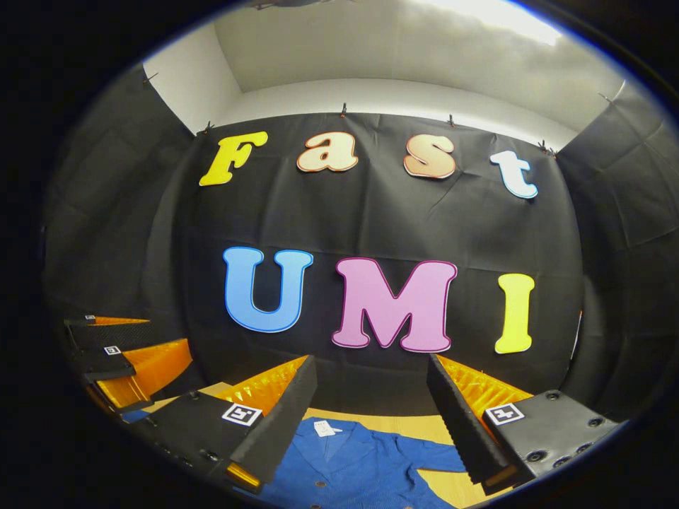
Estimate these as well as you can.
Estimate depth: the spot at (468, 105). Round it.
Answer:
roughly 33 inches
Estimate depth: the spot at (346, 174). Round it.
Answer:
roughly 30 inches
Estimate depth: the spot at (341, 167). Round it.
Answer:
roughly 31 inches
